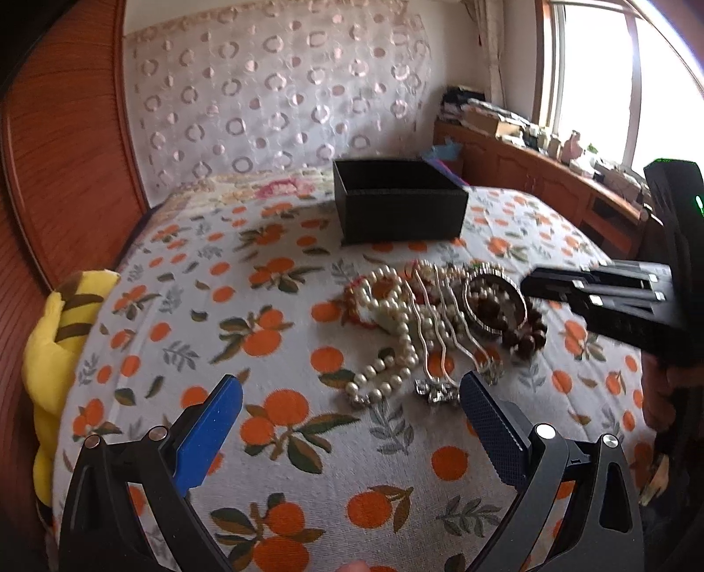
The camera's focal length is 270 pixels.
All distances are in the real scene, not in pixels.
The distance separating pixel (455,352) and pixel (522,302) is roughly 7.9 centimeters.
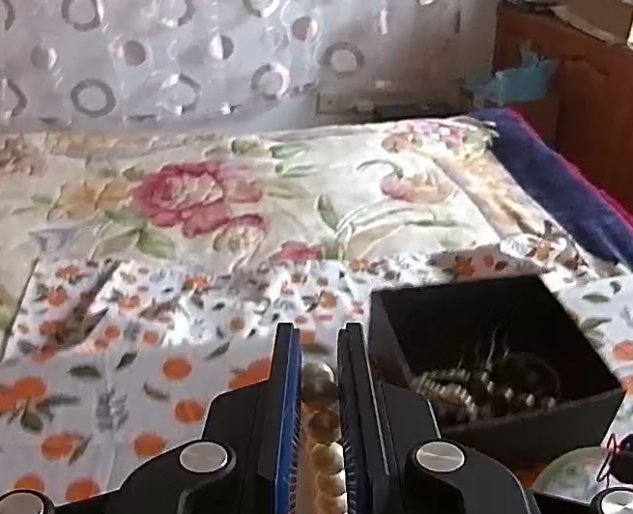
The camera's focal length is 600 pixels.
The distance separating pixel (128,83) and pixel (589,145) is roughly 165.8 centimeters.
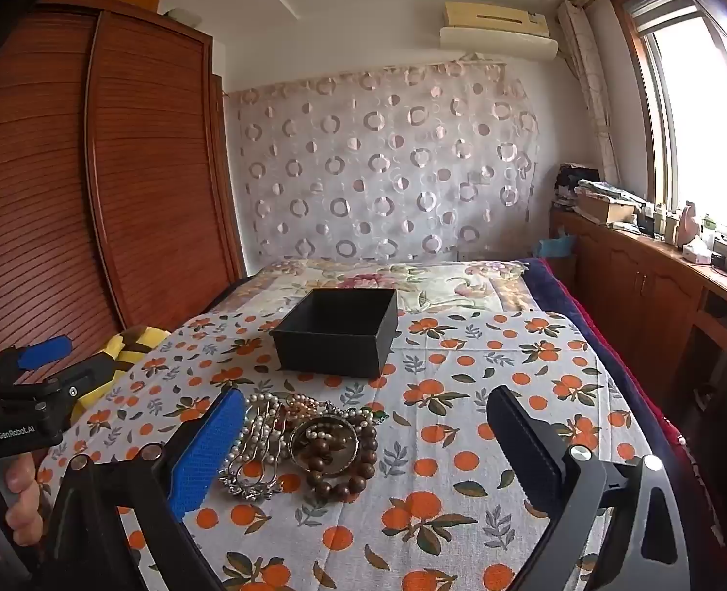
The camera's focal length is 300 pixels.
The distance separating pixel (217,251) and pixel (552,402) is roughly 147.2 centimeters.
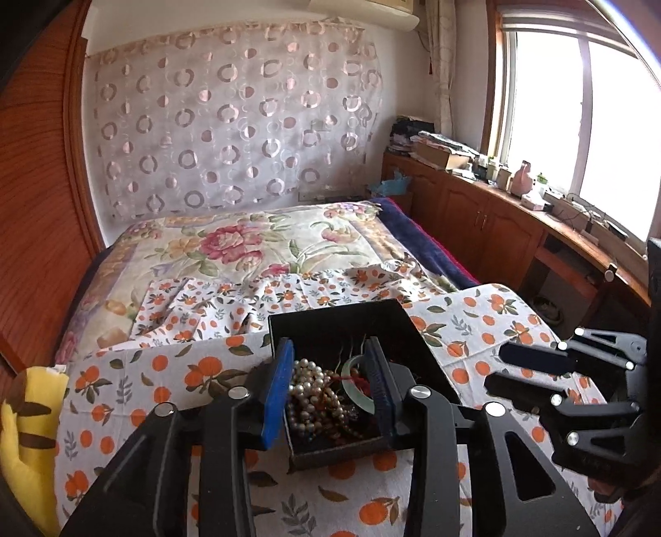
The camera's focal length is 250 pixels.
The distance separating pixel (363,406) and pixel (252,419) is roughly 13.2 centimeters.
